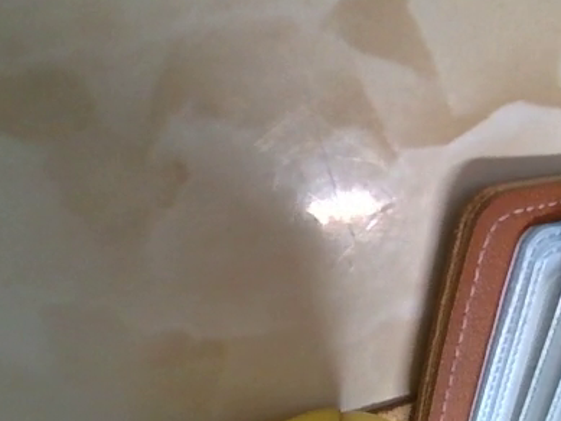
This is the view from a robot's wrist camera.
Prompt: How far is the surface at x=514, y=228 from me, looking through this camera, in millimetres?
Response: Approx. 80 millimetres.

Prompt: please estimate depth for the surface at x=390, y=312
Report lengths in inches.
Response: Approx. 3.4 inches.

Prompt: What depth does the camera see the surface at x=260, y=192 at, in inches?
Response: Approx. 2.7 inches.

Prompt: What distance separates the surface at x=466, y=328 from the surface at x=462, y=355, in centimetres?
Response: Approx. 0.5 centimetres.

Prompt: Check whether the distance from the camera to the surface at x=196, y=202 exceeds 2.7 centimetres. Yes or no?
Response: Yes.

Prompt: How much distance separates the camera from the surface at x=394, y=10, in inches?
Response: Approx. 2.5 inches.

